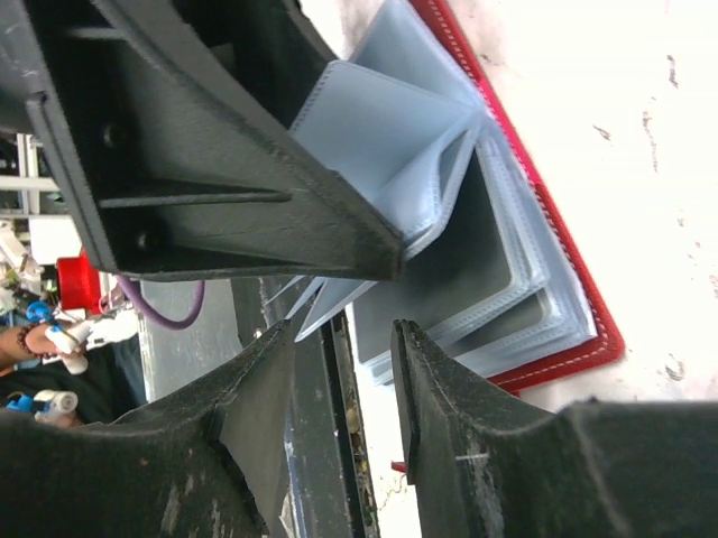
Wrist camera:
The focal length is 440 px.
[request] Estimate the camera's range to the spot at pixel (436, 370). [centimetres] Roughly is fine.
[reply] Estimated at 10 cm.
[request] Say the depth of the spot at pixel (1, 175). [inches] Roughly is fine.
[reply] About 68 in.
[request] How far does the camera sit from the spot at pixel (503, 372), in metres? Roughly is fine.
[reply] It's about 0.15 m away.
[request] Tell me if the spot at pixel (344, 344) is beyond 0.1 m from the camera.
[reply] yes
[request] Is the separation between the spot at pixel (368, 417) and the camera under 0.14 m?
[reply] no
